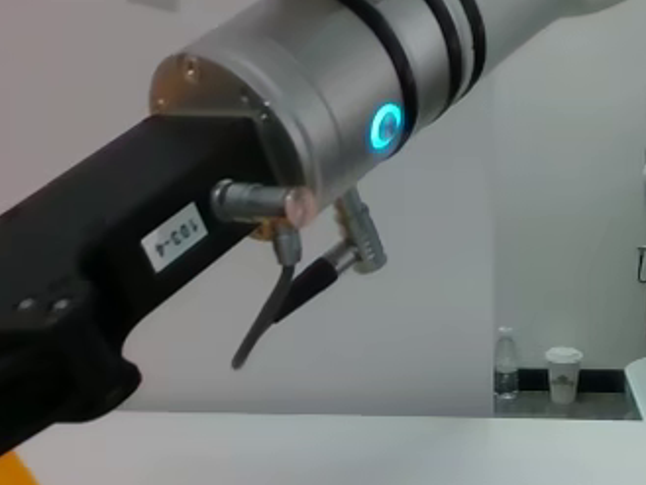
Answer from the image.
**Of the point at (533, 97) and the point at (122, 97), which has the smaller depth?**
The point at (122, 97)

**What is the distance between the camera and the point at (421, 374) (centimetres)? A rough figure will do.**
Approximately 75 cm

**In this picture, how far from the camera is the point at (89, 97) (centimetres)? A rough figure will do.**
Approximately 74 cm

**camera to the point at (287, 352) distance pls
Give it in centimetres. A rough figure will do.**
Approximately 76 cm

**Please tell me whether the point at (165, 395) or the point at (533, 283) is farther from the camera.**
The point at (533, 283)

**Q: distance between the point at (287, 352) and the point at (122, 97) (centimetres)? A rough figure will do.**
Approximately 19 cm

